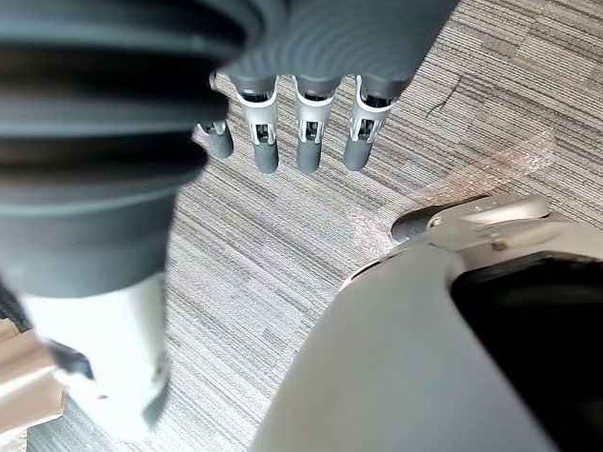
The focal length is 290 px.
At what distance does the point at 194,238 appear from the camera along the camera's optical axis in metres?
0.846

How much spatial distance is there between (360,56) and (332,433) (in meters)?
0.128

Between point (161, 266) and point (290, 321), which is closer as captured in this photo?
point (161, 266)

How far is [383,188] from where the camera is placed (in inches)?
25.14

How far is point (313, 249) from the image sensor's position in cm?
70.4

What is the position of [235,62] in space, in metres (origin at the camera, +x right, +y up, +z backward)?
(-0.014, 0.035, -0.062)

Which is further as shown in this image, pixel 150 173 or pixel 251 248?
pixel 251 248

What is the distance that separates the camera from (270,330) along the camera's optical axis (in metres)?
0.765

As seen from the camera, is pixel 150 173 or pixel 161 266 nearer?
pixel 150 173

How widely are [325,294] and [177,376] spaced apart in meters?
0.592

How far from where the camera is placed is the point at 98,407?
127mm

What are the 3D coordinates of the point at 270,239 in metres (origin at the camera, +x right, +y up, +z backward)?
(-0.083, -0.035, -0.749)

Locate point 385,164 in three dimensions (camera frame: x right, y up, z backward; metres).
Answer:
(0.182, 0.134, -0.636)

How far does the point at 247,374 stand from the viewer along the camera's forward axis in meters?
0.802

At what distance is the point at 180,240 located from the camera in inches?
34.22

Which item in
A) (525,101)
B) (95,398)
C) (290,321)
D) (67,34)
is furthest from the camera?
(290,321)

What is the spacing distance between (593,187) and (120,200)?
0.748 metres

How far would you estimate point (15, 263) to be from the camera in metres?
0.077

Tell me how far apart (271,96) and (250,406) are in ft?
2.968

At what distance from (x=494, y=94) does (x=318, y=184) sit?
1.261 ft

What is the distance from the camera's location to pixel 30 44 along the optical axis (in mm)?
40

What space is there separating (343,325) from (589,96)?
0.689 metres

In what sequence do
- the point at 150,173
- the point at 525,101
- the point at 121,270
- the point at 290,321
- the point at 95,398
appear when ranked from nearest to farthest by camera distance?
the point at 150,173 < the point at 121,270 < the point at 95,398 < the point at 525,101 < the point at 290,321
